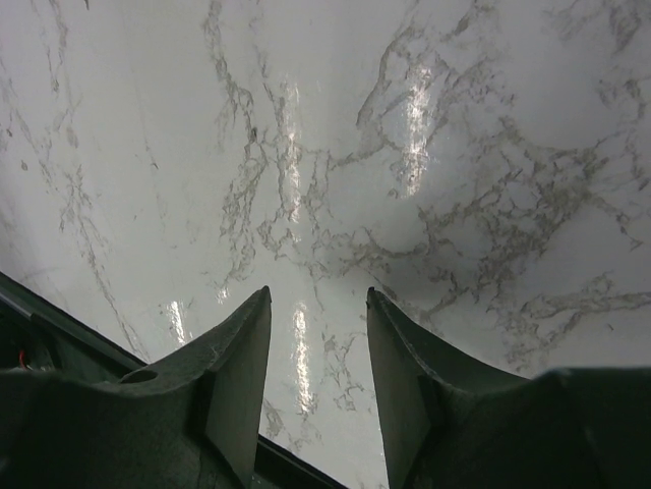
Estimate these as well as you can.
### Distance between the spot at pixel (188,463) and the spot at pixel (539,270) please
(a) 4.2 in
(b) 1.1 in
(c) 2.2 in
a

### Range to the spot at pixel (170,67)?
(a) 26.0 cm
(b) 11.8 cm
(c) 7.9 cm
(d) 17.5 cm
d

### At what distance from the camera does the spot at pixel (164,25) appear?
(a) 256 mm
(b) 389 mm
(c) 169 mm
c

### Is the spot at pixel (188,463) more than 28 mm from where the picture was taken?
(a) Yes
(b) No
a

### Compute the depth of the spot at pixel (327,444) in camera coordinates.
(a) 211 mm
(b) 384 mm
a

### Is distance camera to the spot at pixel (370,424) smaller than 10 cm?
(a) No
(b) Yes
a

